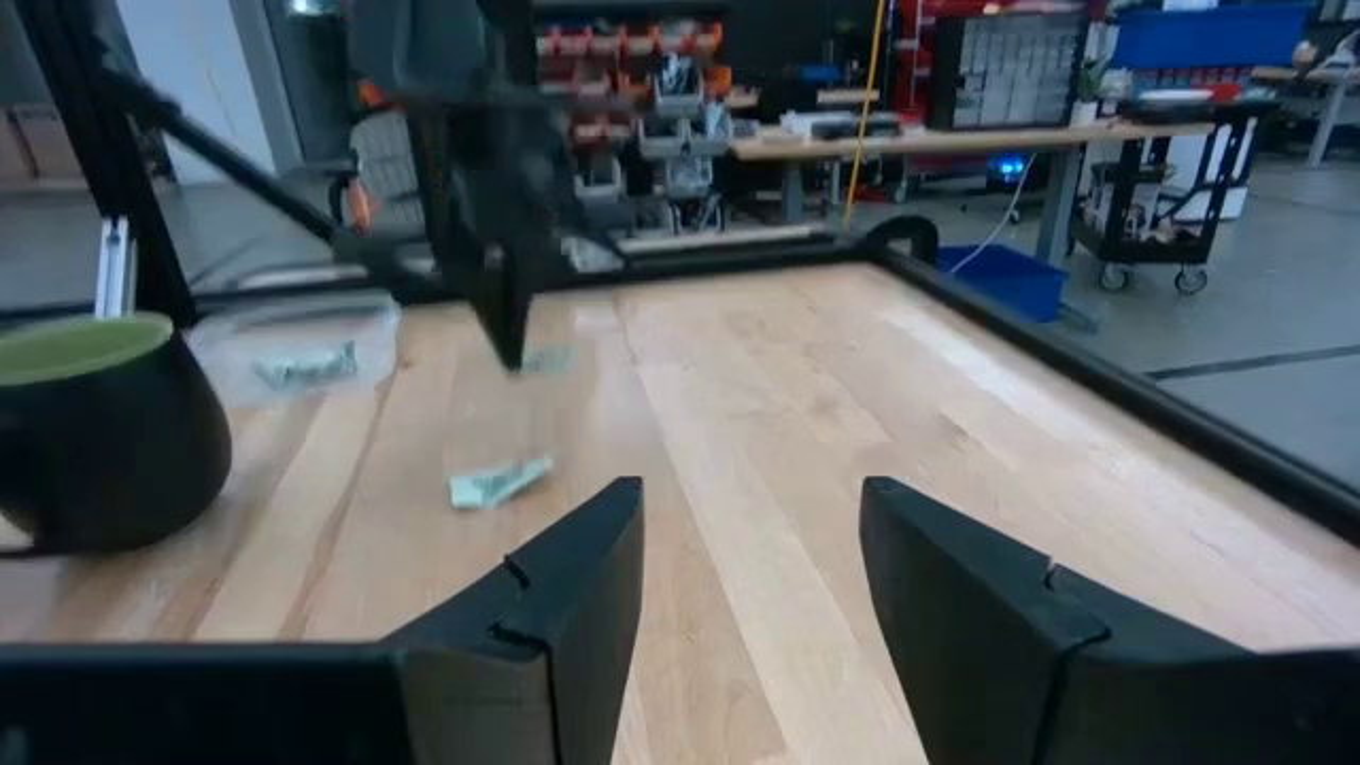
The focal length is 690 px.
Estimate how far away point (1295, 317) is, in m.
2.68
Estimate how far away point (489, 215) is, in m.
0.36
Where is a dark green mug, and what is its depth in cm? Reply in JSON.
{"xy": [115, 436], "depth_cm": 32.3}
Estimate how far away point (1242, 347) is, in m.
2.46
